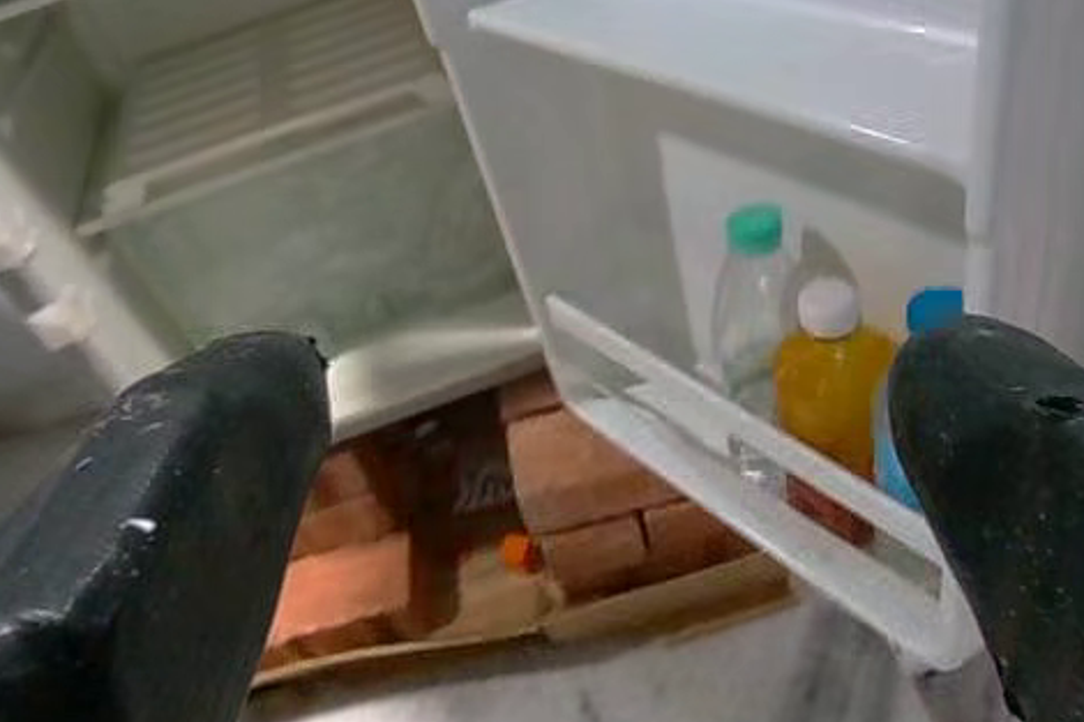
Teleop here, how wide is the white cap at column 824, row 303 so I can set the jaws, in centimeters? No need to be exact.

Approx. 3 cm

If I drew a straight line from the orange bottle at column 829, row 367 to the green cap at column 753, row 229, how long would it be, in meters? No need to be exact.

Approx. 0.08 m

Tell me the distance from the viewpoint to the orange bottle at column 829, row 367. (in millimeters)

Approx. 479 mm

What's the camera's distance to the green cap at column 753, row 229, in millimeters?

Approx. 489 mm

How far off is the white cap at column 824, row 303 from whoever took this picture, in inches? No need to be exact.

Approx. 19 in

